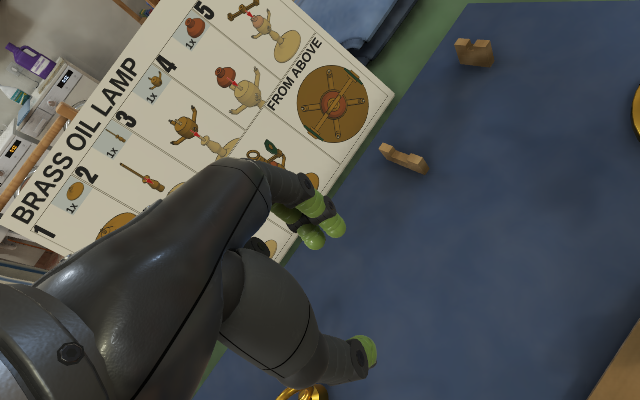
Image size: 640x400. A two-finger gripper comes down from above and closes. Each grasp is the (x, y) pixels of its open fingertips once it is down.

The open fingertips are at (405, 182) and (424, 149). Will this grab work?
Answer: Yes

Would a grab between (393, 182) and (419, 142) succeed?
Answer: Yes

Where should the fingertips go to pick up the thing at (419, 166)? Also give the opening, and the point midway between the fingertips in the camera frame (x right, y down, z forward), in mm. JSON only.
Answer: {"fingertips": [[397, 172], [412, 150]], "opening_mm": 33, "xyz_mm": [103, -47, 395]}

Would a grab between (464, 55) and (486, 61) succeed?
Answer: No

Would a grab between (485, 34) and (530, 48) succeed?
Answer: No

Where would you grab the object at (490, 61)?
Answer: [[455, 75], [497, 40]]

